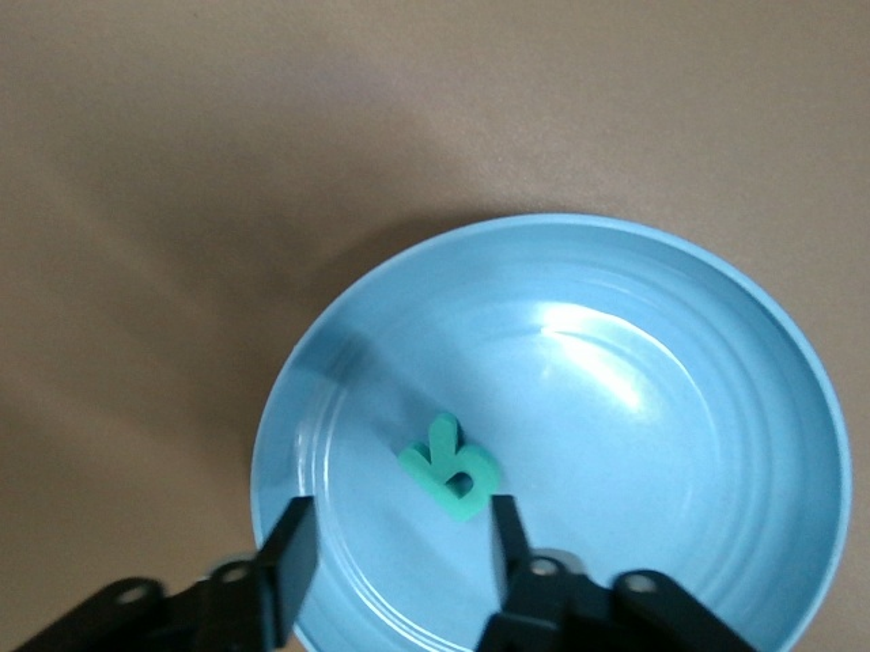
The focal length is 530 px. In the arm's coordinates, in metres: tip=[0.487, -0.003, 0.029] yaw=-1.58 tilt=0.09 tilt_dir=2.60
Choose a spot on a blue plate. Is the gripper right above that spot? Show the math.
Blue plate: pixel (650, 404)
Where the gripper would land: (409, 482)
Gap right in the picture ≈ 0.084 m
Gap up in the picture ≈ 0.028 m
Picture right, in the arm's axes = (cos(yaw), sin(yaw)) = (cos(-1.58), sin(-1.58)) = (-0.009, -1.000)
Picture up, in the arm's axes = (-sin(yaw), cos(yaw)) = (1.000, -0.009)
Move = gap right * picture right + gap up * picture up = 0.084 * (-0.009, -1.000) + 0.028 * (1.000, -0.009) = (0.027, -0.084) m
New position = tip + move = (0.487, -0.003) + (0.027, -0.084) = (0.514, -0.087) m
Length of the move = sqrt(0.027^2 + (-0.084)^2) = 0.088 m
Lined up (within 0.02 m)? 0.088 >= 0.02, so no
